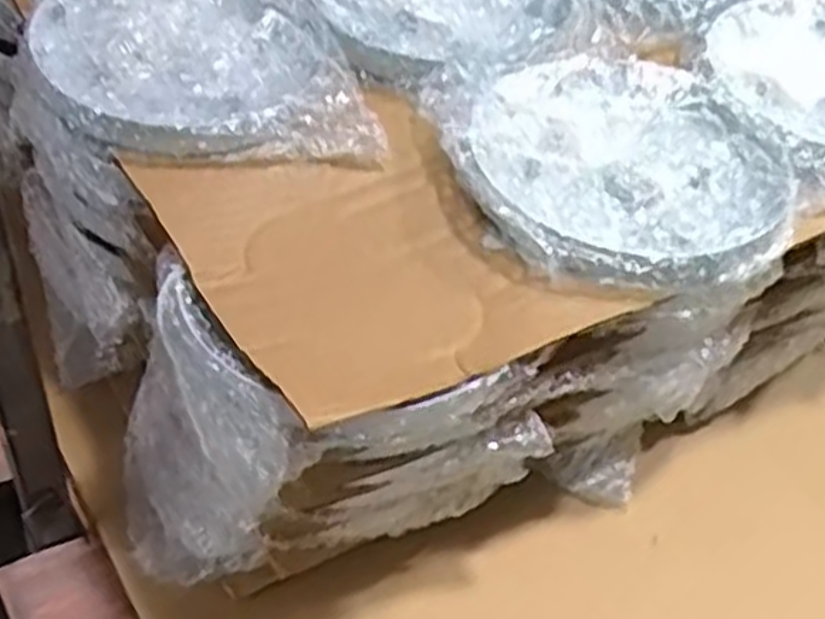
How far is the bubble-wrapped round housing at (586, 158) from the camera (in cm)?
41.1
